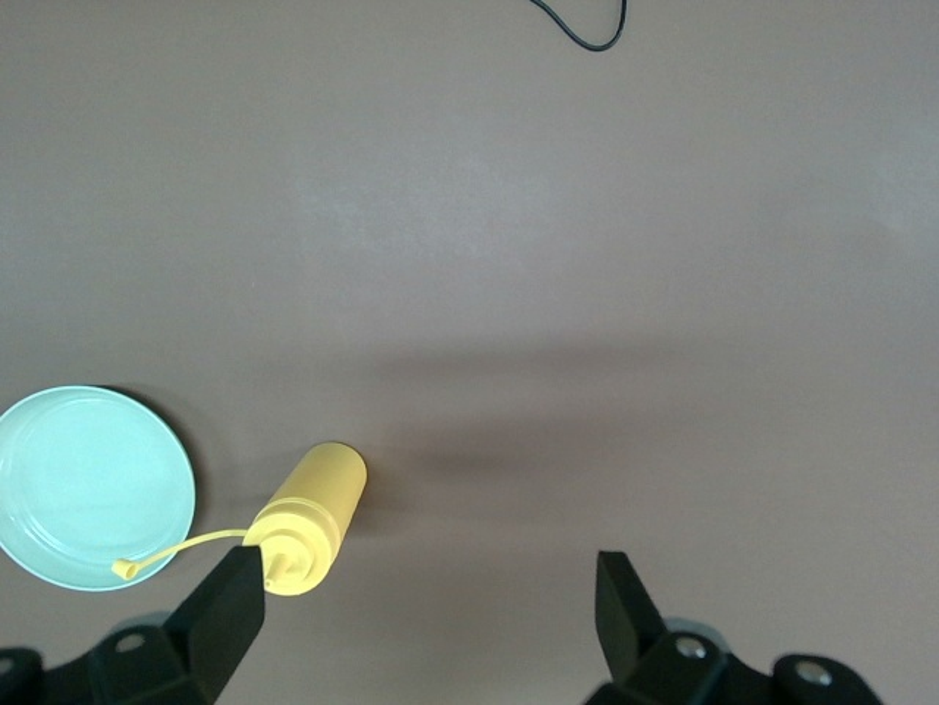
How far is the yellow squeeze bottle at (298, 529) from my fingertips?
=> Roughly 25.8 centimeters
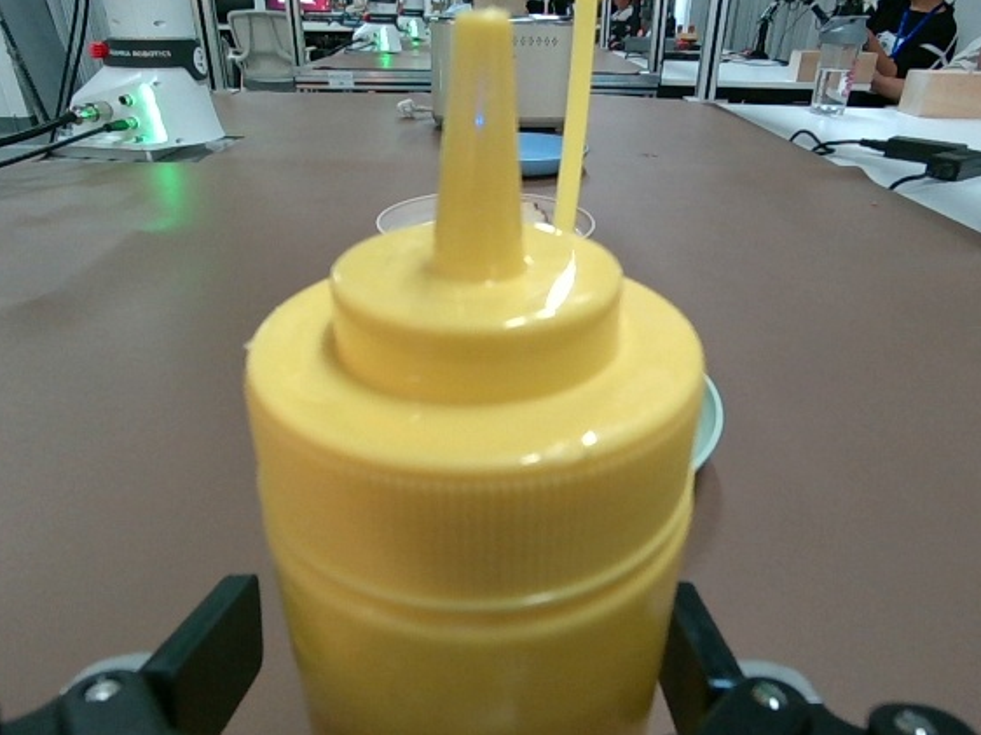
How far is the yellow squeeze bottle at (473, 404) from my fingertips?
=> Roughly 10.3 centimeters
